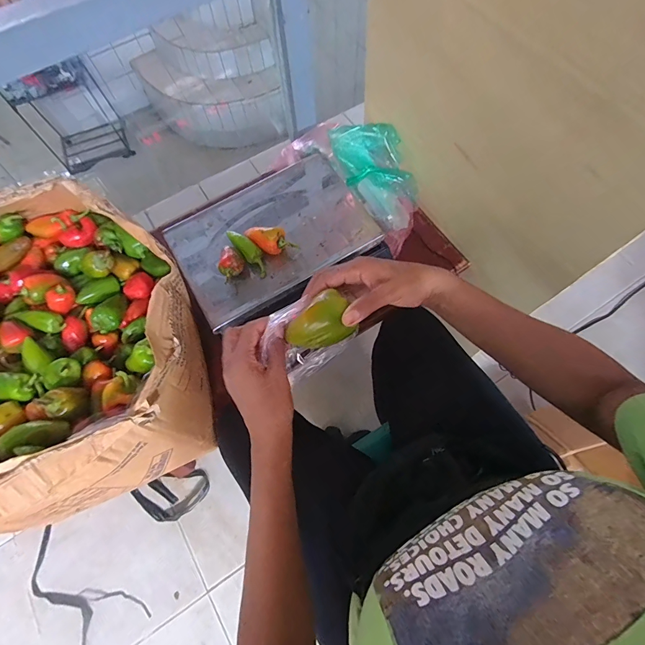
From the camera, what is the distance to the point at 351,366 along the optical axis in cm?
100.5

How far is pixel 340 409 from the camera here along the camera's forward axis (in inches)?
39.58

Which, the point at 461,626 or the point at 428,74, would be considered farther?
the point at 428,74

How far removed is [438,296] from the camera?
0.380 meters

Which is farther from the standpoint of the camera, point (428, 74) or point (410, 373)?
point (410, 373)

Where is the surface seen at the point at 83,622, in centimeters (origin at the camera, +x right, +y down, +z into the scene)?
(-59.4, 74.5, 87.0)

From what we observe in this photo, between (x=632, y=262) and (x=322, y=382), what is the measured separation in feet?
3.661

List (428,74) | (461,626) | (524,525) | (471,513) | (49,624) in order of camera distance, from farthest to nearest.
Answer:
(49,624) > (428,74) > (471,513) > (524,525) > (461,626)

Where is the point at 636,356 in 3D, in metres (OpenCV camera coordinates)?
(1.006, 0.110, 1.121)

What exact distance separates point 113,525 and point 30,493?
693 mm

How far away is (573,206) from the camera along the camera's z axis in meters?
0.455

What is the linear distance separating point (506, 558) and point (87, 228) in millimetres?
685

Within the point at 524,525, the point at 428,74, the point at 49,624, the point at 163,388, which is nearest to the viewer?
the point at 524,525

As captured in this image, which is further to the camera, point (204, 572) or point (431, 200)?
point (204, 572)

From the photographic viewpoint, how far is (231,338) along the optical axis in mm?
390

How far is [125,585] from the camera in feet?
2.934

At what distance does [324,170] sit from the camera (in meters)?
0.662

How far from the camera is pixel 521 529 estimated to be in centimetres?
26.1

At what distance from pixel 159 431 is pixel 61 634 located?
0.866 m

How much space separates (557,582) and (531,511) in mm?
48

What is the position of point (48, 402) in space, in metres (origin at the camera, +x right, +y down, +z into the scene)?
(-0.333, 0.098, 0.425)

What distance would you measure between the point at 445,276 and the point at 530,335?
11.6 cm

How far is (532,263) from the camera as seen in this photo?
1.846 ft
